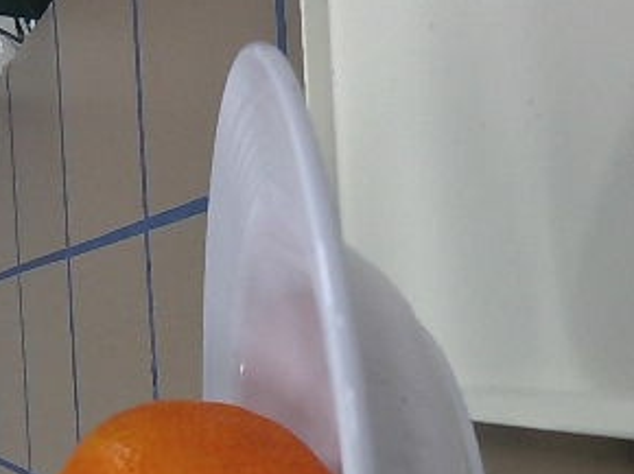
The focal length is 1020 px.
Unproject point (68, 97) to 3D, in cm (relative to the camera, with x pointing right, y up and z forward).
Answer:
(-22.4, 12.6, 92.5)

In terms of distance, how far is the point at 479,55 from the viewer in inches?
14.75

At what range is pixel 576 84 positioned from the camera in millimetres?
330

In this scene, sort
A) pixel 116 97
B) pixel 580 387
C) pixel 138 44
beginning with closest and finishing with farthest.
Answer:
pixel 580 387 → pixel 138 44 → pixel 116 97

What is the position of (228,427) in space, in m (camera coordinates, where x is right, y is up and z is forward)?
(-0.020, -0.043, 0.226)

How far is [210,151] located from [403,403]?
42.5 centimetres

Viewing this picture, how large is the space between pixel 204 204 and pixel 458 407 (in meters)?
0.405

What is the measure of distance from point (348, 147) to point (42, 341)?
26.39 inches

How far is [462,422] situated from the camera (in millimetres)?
244

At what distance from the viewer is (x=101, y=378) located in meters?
0.849

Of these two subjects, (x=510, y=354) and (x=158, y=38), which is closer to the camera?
(x=510, y=354)

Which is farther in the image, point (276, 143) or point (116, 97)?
point (116, 97)

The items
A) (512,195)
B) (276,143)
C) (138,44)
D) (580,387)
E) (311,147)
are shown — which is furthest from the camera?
(138,44)

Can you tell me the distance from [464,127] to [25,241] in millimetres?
815

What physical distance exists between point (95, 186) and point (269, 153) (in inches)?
25.99

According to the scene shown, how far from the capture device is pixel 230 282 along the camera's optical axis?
29.8 cm

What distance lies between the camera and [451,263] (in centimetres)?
39.1

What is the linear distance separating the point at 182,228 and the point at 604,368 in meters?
0.394

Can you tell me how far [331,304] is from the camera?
0.139m

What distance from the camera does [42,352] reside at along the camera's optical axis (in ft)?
3.421

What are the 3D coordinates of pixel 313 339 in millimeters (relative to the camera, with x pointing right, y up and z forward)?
(-1, -27, 270)

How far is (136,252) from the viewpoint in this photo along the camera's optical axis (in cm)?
75.5

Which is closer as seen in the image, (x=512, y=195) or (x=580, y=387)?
(x=580, y=387)
